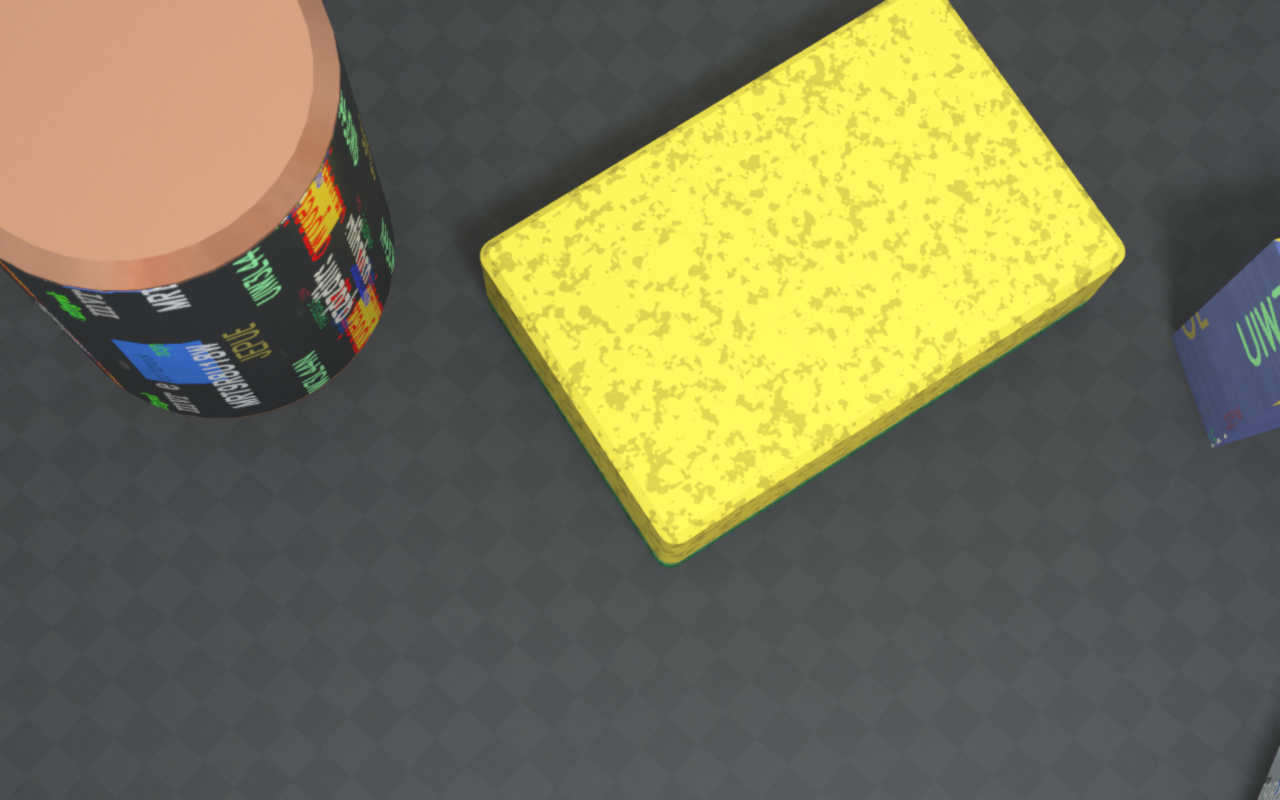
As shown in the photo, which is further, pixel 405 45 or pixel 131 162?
pixel 405 45

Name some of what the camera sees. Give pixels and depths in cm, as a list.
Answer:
- can (192, 195): 35.4 cm

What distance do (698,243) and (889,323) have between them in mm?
43

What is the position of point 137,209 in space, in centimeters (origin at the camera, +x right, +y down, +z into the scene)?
(-8.5, -3.2, 35.3)

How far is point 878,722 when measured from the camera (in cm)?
44.6

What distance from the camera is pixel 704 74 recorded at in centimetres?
47.8

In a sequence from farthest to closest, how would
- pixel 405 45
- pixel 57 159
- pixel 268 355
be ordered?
pixel 405 45, pixel 268 355, pixel 57 159

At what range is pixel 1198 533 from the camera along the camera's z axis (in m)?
0.457

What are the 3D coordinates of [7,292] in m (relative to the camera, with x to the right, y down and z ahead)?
(-0.140, -0.024, 0.463)

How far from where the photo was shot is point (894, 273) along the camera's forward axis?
0.430m

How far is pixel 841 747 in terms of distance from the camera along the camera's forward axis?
44.5cm

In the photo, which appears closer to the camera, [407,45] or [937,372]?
[937,372]

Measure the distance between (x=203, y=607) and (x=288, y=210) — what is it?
0.406 feet

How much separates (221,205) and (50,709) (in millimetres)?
144

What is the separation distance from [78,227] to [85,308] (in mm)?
21

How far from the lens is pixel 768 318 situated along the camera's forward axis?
1.404ft

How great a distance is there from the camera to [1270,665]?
451mm

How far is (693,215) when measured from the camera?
1.419ft
